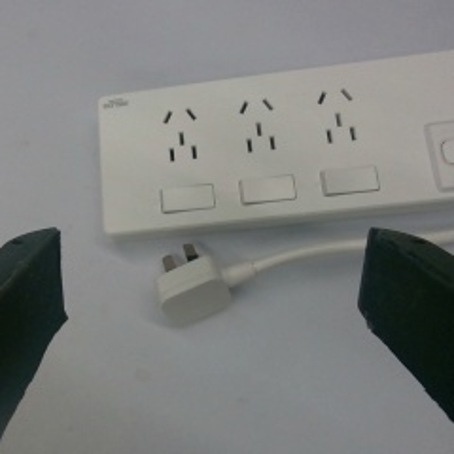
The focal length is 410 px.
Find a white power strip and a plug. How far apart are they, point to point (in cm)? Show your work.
White power strip: pixel (345, 140), depth ≈ 22.3 cm
Plug: pixel (192, 286), depth ≈ 20.8 cm
Gap across the image ≈ 11.4 cm
Depth gap = 22.3 - 20.8 = 1.5 cm
Total distance = sqrt(gap across the image^2 + depth gap^2) = sqrt(11.4^2 + 1.5^2) = 11.5 cm
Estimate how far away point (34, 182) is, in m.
0.268
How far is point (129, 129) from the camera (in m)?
0.240
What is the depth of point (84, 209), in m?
0.261
